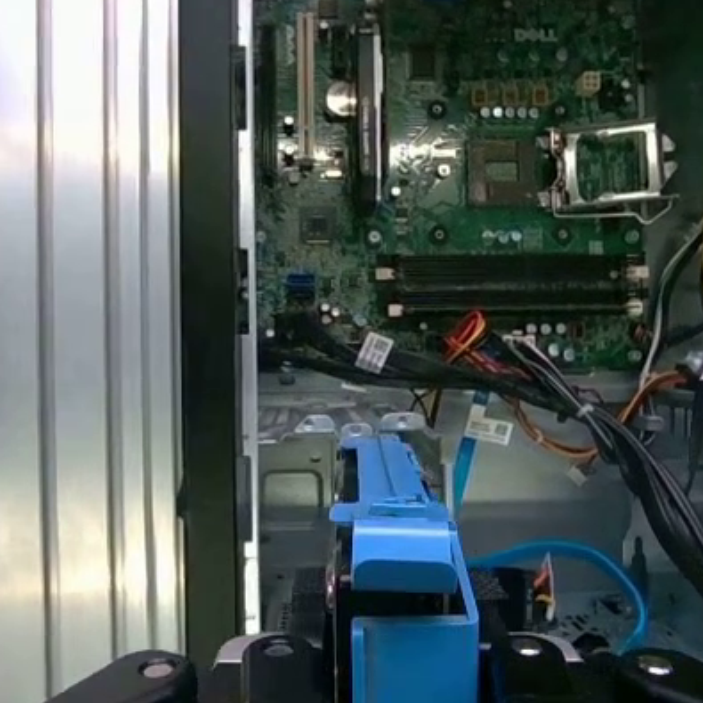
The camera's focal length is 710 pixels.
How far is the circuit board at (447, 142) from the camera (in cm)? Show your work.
True size ≈ 19.6 cm
Edges: (446, 1), (450, 327)
Size in the image = sqrt((450 - 446)^2 + (327 - 1)^2) = 326 px
Depth = focal length * true size / size in the image = 710 * 19.6 / 326 = 42.7 cm
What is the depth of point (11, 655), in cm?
41.9
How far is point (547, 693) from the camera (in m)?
0.098
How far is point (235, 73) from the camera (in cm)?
26.2
